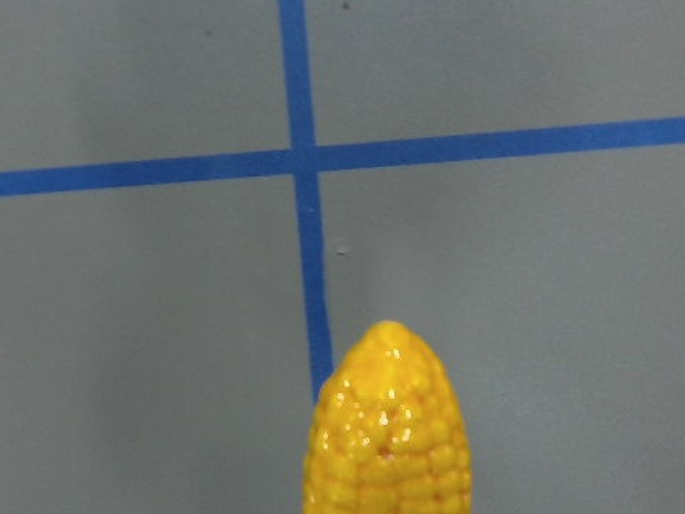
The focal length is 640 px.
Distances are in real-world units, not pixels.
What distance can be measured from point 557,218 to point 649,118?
2.02 inches

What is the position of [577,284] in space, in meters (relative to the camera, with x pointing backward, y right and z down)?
(-0.261, 0.095, 0.011)

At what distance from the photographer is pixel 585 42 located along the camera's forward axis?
0.808ft

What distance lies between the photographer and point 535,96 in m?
0.250

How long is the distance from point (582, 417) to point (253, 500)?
145 mm

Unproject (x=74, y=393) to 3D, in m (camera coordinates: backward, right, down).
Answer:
(-0.278, -0.117, 0.060)

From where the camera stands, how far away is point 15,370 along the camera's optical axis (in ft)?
0.912

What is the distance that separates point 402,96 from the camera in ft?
0.828

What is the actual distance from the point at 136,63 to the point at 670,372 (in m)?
0.250

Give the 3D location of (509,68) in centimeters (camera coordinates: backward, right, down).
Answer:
(-24.9, 6.5, -7.3)

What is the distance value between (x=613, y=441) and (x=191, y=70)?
0.231m

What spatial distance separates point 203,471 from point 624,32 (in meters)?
0.249

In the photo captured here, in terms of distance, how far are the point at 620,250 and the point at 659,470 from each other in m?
0.095

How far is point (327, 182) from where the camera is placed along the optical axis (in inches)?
10.19

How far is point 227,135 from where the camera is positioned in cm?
25.8

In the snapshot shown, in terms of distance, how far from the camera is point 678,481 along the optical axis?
0.272 metres

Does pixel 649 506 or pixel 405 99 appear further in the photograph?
pixel 649 506

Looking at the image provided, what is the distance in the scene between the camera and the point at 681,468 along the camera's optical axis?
0.271 meters

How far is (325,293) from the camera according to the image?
26.6 centimetres

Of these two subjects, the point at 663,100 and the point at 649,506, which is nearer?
the point at 663,100

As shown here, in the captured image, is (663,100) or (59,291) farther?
(59,291)
